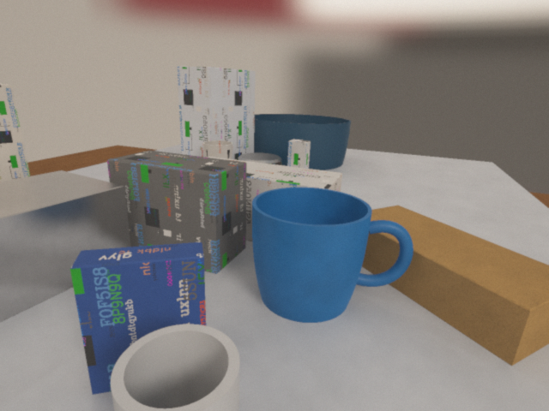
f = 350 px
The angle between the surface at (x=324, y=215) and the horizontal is 88 degrees.
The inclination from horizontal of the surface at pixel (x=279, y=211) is 88 degrees.
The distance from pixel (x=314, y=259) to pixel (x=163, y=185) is 15.9 centimeters.
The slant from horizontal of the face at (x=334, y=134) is 89 degrees.
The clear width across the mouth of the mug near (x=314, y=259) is 8.5 centimeters.
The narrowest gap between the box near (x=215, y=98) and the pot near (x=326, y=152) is 0.7 centimeters.
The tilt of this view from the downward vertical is 71 degrees.
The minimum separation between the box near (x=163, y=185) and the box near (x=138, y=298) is 10.0 centimeters.
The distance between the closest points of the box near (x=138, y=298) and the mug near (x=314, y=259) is 5.4 centimeters.
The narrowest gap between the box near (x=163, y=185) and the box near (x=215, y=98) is 24.1 centimeters.
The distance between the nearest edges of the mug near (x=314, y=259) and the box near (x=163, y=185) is 3.8 centimeters.
